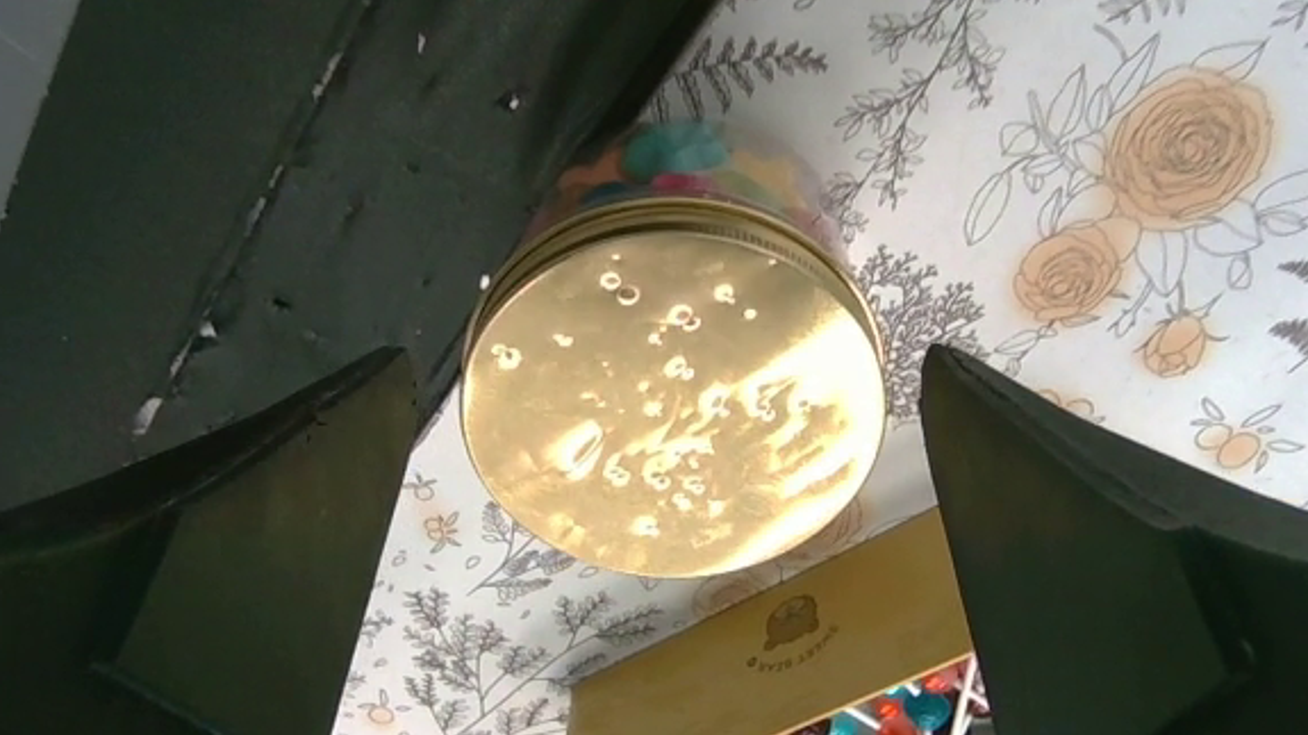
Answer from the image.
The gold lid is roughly 79 millimeters across.
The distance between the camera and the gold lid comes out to 167 millimeters.
